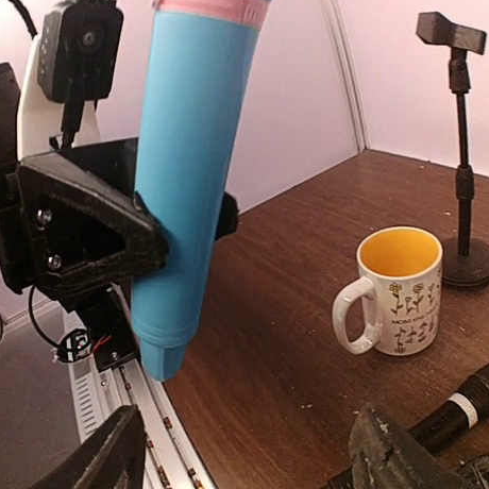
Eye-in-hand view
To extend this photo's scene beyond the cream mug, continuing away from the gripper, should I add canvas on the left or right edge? Right
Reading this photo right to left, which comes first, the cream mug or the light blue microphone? The cream mug
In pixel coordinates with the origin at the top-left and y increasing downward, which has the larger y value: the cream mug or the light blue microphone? The cream mug
